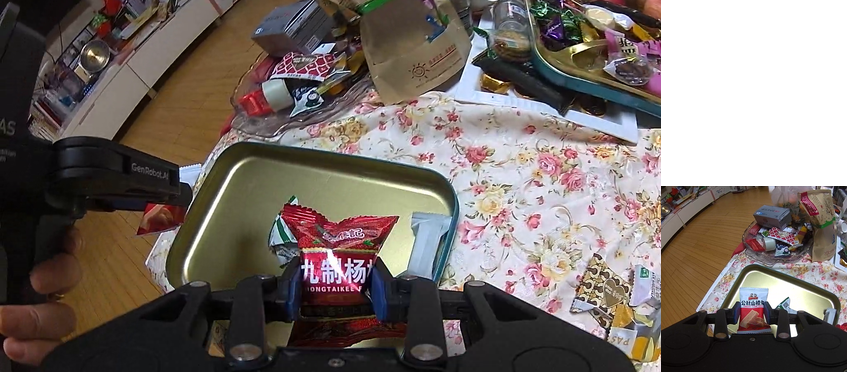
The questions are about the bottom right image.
Q: Checking: how far is the spot at pixel (772,235) from the green-white wrapper at (784,305)?
A. 8.4 inches
B. 5.8 inches
C. 17.8 inches
D. 12.2 inches
A: A.
Q: Can you see whether the green-white wrapper at (784,305) or the spot at pixel (772,235) is farther from the camera?
A. the spot at pixel (772,235)
B. the green-white wrapper at (784,305)
A: A.
Q: How much farther off is the spot at pixel (744,221) than the spot at pixel (795,289)?
A. 84.9 inches
B. 27.2 inches
C. 15.4 inches
D. 48.0 inches
A: B.
Q: Quick sanity check: the white-and-red hawthorn snack packet at (753,309) more than 3.7 inches out from the camera?
A. Yes
B. No
A: A.
